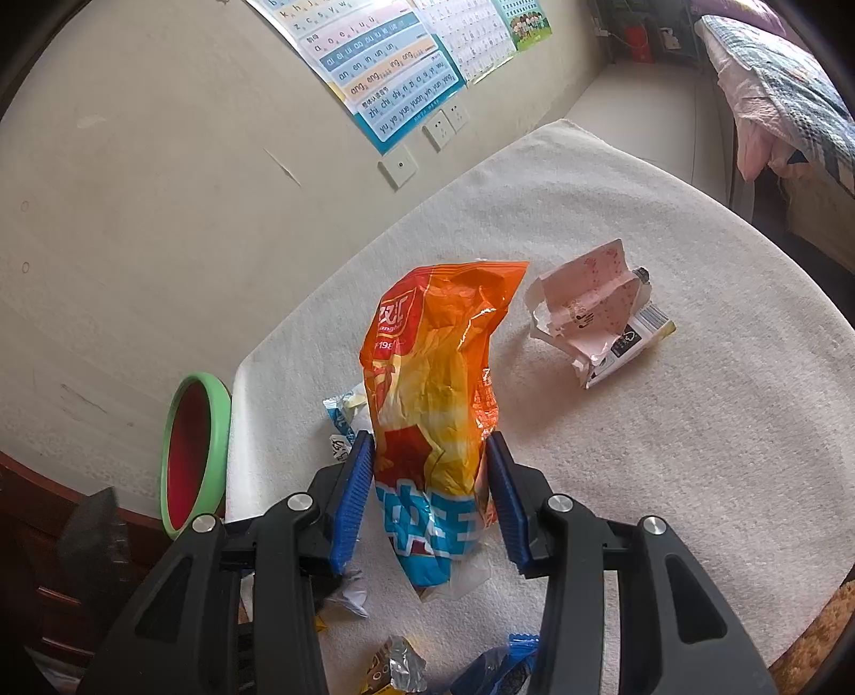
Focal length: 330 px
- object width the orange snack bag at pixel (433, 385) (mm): 41
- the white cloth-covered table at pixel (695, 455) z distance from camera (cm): 13.4
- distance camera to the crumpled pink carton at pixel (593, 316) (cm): 17.0
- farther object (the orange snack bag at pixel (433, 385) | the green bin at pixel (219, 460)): green bin
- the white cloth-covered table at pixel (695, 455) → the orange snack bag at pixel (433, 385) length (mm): 160
